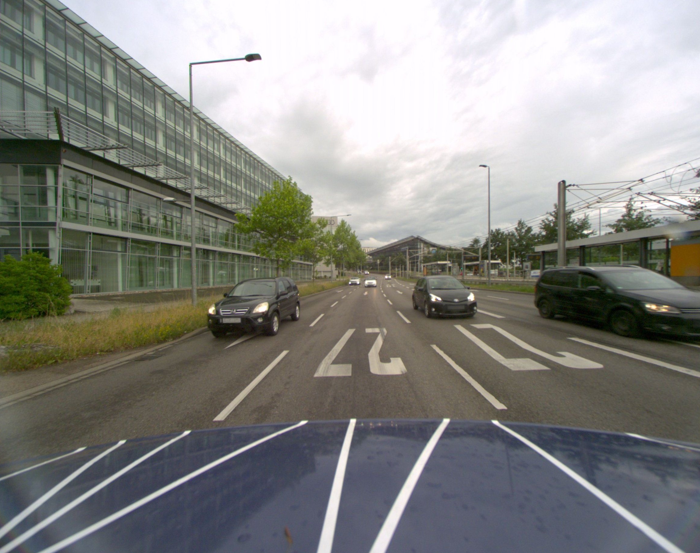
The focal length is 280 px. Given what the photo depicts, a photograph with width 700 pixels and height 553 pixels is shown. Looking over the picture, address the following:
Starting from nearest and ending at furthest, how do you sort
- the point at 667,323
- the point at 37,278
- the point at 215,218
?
the point at 667,323 < the point at 37,278 < the point at 215,218

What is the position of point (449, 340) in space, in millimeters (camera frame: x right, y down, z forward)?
(2523, 1618, 6955)

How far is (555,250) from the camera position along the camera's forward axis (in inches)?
764

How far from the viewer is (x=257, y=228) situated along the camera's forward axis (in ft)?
69.4

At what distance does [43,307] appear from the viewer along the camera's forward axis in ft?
35.1

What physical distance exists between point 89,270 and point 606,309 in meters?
24.9

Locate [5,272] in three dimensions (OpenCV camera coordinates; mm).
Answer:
(-12687, -125, 10353)

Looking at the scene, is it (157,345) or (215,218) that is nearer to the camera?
(157,345)

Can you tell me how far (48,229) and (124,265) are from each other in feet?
15.3

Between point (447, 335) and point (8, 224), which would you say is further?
point (8, 224)

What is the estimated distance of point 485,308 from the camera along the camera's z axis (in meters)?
12.6

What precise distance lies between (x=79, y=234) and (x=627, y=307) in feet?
88.8

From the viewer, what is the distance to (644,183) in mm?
16695

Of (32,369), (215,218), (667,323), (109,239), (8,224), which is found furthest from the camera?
(215,218)

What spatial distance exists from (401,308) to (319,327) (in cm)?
552

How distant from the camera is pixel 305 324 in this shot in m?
10.2

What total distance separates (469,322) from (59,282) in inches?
633

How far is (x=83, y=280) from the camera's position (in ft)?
69.0

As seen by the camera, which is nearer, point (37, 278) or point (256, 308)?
point (256, 308)

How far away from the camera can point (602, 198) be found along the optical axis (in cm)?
1694

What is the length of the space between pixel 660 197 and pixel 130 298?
3701 cm

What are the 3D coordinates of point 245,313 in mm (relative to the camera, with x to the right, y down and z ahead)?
(-2712, 957, 7169)

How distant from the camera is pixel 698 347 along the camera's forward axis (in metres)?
5.52
